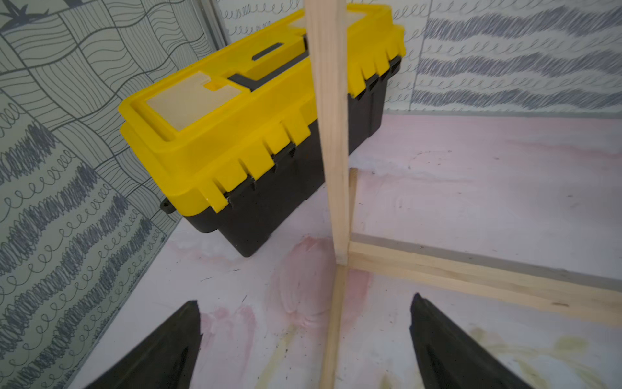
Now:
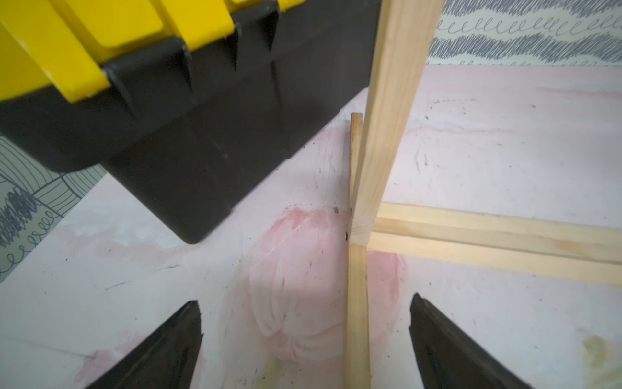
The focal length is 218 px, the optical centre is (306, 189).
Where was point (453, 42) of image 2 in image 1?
[444, 95]
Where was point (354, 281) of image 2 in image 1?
[336, 286]
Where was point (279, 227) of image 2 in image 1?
[298, 249]
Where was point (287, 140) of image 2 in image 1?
[304, 191]
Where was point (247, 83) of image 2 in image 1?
[280, 176]
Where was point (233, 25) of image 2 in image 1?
[274, 163]
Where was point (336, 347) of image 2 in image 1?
[326, 321]
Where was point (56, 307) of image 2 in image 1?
[176, 289]
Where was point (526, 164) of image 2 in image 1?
[474, 210]
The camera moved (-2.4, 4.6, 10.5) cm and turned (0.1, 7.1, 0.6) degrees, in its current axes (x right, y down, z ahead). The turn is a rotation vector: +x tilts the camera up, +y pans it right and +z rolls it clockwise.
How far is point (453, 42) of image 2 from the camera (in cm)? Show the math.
Same point in image 1: (444, 95)
Lens distortion: small, but non-square pixels can throw off triangulation
Depth by eye: about 34.6 cm
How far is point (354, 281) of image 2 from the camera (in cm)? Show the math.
Same point in image 1: (336, 286)
Lens distortion: small, but non-square pixels can throw off triangulation
Depth by eye: about 12.7 cm
